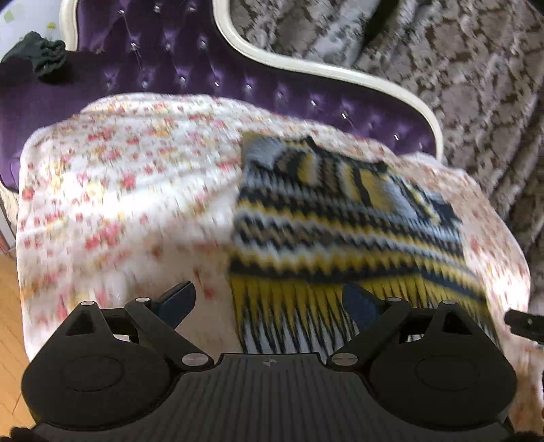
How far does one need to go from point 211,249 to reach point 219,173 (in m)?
0.145

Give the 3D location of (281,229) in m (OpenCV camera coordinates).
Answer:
(0.013, 0.002, 0.261)

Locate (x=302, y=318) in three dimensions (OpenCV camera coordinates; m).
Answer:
(0.026, 0.071, 0.191)

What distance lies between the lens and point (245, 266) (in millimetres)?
213

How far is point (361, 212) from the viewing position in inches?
12.99

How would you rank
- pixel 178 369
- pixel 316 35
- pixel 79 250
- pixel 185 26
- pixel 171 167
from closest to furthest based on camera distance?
1. pixel 178 369
2. pixel 79 250
3. pixel 171 167
4. pixel 185 26
5. pixel 316 35

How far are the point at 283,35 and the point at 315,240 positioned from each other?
26.42 inches

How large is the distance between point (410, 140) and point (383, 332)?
0.773 metres

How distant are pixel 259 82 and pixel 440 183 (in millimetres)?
576

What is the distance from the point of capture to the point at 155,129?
0.385 meters

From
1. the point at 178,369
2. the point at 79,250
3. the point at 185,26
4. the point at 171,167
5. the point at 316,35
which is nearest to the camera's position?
the point at 178,369

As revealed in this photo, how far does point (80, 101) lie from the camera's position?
1.335 feet

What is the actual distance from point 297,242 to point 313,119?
1.708ft

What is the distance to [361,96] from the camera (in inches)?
24.12

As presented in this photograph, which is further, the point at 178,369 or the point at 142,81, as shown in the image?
the point at 142,81

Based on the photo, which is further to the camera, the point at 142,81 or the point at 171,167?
the point at 142,81

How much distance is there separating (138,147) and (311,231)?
28.5cm

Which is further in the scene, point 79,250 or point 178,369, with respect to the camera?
point 79,250

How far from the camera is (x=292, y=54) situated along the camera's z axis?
1.989 feet

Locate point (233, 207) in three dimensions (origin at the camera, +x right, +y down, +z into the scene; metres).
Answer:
(-0.038, -0.021, 0.270)

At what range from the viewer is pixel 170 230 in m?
0.227

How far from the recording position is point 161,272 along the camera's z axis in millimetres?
176

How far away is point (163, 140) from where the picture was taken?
1.201ft
